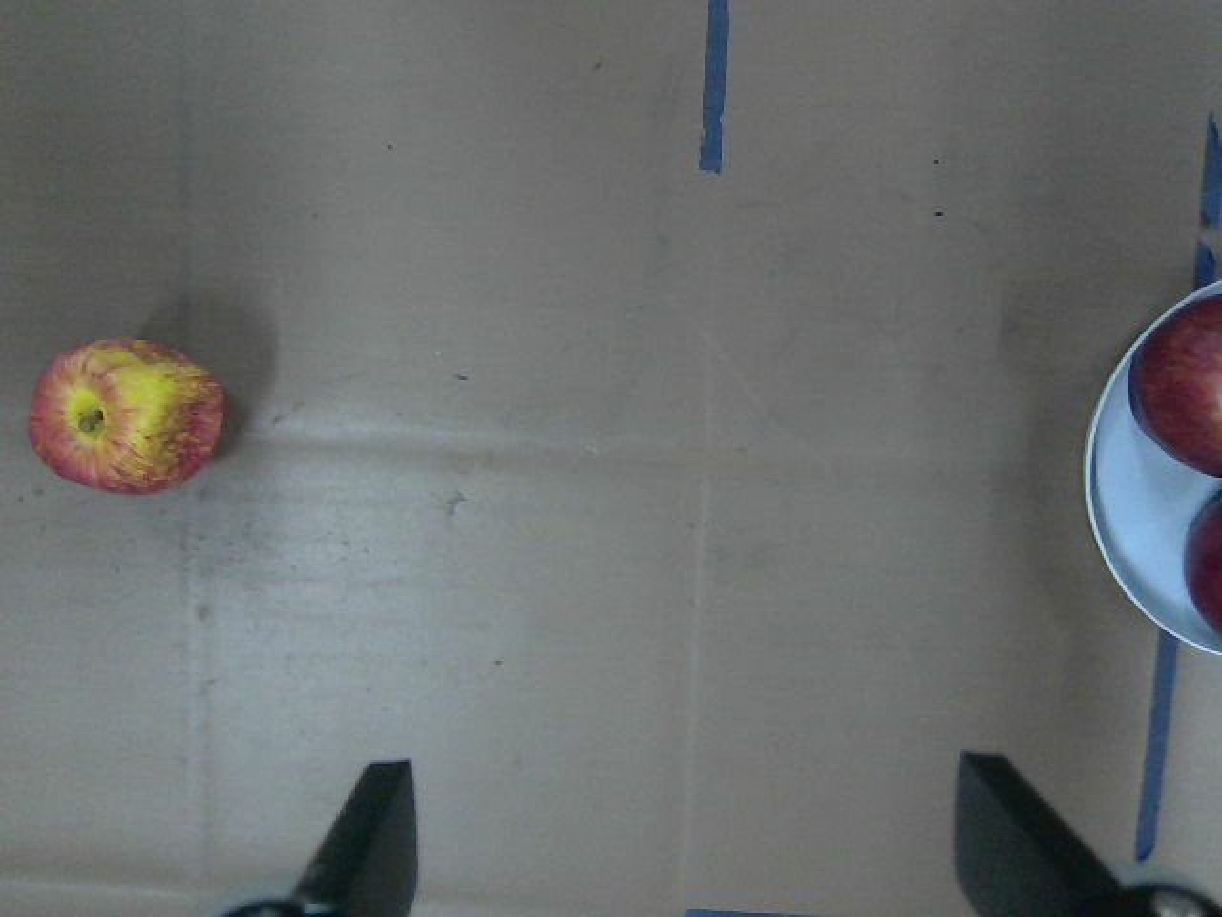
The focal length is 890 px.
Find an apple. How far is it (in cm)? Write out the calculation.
Position in the image: (125, 415)
Endpoints: (107, 490), (145, 340)
Span in pixels = sqrt((145 - 107)**2 + (490 - 340)**2) = 155 px
Physical span ~ 6.6 cm
Depth = focal length * physical span / span in pixels = 890 * 6.6 / 155 = 37.9 cm
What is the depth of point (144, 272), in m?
0.424
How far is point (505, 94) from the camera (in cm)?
41.1
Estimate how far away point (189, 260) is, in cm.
42.3
